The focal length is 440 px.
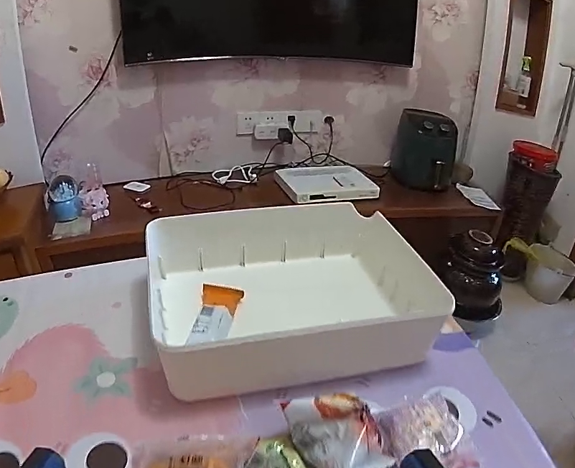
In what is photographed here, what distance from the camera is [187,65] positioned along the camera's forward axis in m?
1.480

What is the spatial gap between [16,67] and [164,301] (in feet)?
3.801

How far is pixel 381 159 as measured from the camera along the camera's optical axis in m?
1.906

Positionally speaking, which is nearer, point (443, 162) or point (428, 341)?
point (428, 341)

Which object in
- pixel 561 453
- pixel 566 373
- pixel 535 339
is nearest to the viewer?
pixel 561 453

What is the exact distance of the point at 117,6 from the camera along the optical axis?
1.292 meters

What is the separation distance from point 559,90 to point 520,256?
2.736 feet

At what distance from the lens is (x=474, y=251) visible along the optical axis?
147.0cm

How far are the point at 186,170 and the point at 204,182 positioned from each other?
11.8 cm

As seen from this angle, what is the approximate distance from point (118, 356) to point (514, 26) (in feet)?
6.865

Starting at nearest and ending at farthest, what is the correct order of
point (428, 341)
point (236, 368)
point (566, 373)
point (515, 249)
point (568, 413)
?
point (236, 368), point (428, 341), point (568, 413), point (566, 373), point (515, 249)

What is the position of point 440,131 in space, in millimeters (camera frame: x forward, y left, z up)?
(1625, -594, 418)

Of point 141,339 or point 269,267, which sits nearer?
point 141,339

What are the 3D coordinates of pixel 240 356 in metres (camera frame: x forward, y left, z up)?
(0.387, 0.042, -0.110)

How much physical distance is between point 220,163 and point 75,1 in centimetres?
83.8

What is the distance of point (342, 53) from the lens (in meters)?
1.572

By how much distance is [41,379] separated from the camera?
1.370 feet

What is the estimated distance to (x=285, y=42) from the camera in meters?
1.493

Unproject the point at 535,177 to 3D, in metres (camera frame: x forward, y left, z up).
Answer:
(1.664, -1.048, 0.289)

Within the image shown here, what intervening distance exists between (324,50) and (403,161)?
52.9 cm

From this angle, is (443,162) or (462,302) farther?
(443,162)

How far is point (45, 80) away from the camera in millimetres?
1328

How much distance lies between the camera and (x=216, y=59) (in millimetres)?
1459
